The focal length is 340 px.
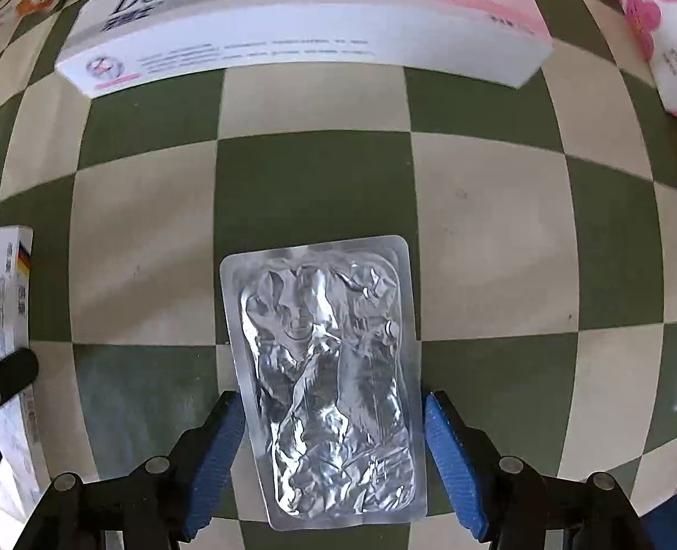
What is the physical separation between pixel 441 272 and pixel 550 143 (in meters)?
0.096

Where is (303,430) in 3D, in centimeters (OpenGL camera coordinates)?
(-1.4, -6.0, -12.1)

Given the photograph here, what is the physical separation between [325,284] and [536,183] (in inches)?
4.41

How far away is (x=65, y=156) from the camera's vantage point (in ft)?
0.439

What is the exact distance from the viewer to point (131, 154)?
0.135 m

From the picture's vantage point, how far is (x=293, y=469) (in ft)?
0.395

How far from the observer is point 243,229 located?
13.4 cm

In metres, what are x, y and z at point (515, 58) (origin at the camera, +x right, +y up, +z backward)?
(0.079, 0.100, -0.115)

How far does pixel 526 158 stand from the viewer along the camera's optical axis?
140 millimetres

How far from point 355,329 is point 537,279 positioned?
88mm

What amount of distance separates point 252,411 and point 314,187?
93 mm

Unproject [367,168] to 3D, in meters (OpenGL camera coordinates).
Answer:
(0.012, 0.045, -0.137)

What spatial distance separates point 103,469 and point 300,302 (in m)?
0.146

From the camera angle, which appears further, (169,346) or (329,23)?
(169,346)

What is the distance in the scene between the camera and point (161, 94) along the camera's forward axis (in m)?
0.137

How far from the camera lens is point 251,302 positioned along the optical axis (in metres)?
0.124

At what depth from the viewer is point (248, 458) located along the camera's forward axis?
5.10 inches

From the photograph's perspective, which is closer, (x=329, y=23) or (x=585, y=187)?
(x=329, y=23)

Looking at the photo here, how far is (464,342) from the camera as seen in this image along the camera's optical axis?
13.4 cm

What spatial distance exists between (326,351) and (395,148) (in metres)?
0.089
